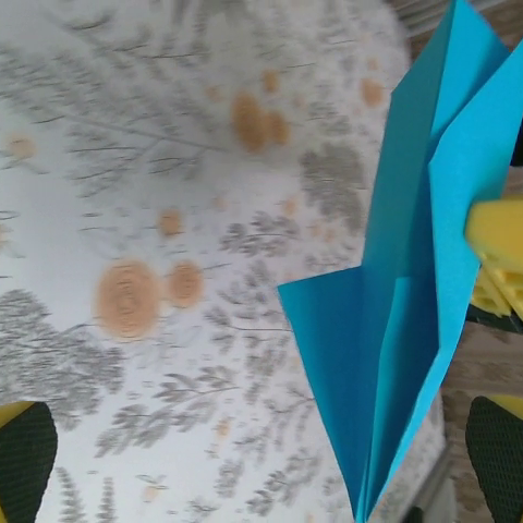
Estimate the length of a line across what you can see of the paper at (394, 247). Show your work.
Real size ≈ 16.1 cm
Endpoints: (324, 424), (485, 22)
Size in the image = √((485 − 324)² + (424 − 22)²) = 433 px
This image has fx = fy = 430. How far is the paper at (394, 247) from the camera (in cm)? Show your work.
Depth = focal length × real size / size in the image = 430 × 16.1 / 433 = 16.0 cm
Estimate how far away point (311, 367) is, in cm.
16.4
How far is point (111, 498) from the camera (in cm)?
20.8
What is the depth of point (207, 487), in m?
0.261
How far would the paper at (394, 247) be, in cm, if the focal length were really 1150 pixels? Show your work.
Depth = focal length × real size / size in the image = 1150 × 16.1 / 433 = 42.8 cm
